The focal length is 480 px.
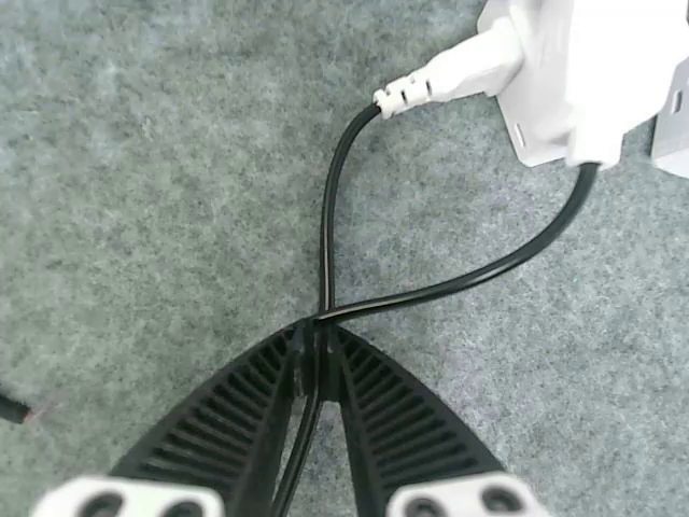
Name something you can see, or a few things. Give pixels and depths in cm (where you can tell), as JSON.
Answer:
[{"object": "white outlet block", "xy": [603, 65], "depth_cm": 10.1}, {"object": "black cord", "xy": [329, 226]}]

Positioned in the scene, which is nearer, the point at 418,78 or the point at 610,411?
the point at 418,78

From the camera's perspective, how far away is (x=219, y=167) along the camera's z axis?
13.5cm

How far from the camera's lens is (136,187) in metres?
0.131

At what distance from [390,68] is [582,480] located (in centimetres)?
13.6

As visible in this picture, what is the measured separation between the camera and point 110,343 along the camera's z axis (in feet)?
0.418

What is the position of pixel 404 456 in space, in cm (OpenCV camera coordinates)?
(0.9, 3.4, 8.5)

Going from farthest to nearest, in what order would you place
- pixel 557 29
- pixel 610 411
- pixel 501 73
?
pixel 610 411 → pixel 501 73 → pixel 557 29

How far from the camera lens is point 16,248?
4.93 inches

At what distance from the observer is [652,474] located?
0.150m

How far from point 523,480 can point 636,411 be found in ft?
0.139

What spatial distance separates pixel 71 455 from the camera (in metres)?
0.124

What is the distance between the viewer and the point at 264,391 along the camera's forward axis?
0.104m

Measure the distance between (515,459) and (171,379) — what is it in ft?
0.329

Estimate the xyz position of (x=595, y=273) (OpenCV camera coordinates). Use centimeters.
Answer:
(7.5, 0.4, 15.2)

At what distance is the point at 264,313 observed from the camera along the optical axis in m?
0.134

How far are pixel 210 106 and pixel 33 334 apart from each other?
2.98 inches

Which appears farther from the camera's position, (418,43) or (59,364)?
(418,43)
